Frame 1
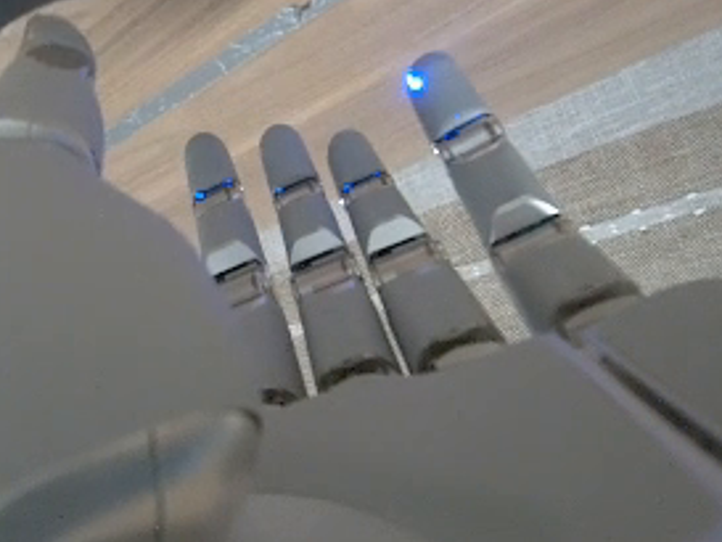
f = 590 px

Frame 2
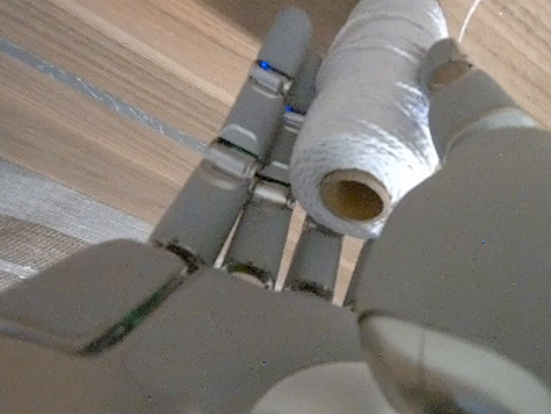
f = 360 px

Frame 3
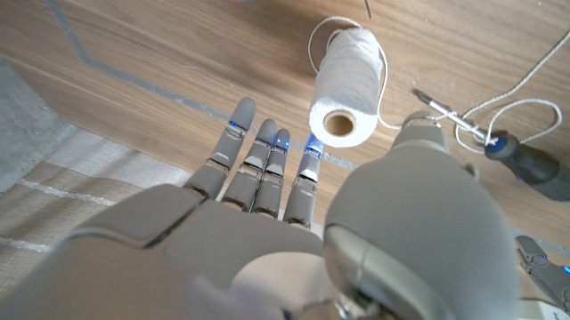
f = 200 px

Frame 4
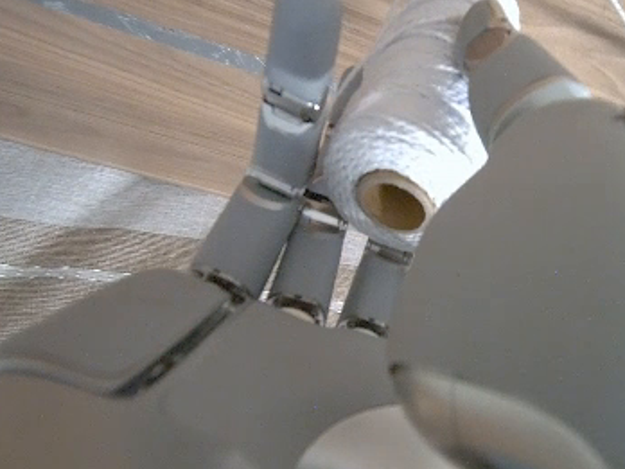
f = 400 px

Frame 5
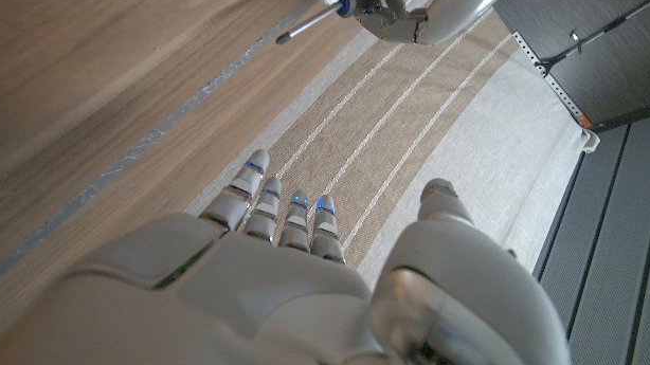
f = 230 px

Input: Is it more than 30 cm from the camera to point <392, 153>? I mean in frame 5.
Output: Yes.
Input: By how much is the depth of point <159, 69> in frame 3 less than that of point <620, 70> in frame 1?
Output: 17.1 cm.
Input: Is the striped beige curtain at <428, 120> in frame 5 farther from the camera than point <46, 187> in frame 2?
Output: Yes.
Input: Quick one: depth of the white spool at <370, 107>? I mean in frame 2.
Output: 10.1 cm.
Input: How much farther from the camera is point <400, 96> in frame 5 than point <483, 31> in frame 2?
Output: 51.3 cm.
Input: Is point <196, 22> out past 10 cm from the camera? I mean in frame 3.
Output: Yes.
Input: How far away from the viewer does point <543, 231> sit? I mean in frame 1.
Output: 10.5 cm.
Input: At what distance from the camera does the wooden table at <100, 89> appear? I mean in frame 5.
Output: 16.7 cm.
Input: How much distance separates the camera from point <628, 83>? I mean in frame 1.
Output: 46.4 cm.
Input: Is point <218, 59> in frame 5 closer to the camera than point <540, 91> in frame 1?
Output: Yes.
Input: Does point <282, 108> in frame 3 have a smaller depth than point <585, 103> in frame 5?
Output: Yes.
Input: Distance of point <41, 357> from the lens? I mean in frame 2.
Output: 5.8 cm.
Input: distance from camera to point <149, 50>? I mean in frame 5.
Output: 17.9 cm.
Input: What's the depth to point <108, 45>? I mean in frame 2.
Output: 26.3 cm.
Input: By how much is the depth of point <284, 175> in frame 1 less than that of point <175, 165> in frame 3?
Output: 37.2 cm.
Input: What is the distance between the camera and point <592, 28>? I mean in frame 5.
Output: 138.8 cm.
